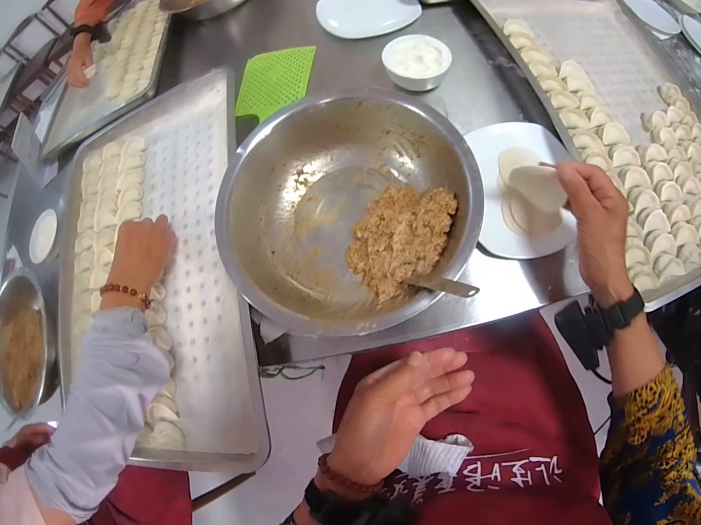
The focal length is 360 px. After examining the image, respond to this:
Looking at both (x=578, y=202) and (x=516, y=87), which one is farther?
(x=516, y=87)

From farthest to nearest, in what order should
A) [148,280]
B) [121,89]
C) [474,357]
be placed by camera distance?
1. [121,89]
2. [474,357]
3. [148,280]

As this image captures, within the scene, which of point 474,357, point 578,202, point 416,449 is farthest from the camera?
point 474,357

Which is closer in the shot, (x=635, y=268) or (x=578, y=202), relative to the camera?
(x=578, y=202)

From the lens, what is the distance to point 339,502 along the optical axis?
261 mm

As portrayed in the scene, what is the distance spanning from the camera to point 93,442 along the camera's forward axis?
0.230m

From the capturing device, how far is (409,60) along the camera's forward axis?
0.443 metres

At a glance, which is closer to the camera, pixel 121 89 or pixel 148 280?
pixel 148 280

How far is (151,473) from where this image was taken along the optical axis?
1.559 feet

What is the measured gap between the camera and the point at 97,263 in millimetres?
485

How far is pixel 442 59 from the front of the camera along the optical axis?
43.7cm

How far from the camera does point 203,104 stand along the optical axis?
0.527m

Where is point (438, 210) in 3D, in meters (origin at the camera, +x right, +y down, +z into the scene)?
(0.094, -0.056, 0.370)

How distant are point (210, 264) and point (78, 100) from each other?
0.718 m

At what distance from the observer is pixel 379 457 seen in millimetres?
275

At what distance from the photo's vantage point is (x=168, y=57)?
646 mm

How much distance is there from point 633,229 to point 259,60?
2.144 ft

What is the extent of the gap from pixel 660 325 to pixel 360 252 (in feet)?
2.131

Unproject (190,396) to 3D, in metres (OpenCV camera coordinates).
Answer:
(-0.206, 0.176, 0.405)

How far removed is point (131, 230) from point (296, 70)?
363mm

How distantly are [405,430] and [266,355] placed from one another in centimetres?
22.6

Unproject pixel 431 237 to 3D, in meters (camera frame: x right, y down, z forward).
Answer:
(0.087, -0.027, 0.374)

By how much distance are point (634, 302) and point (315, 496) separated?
0.349m
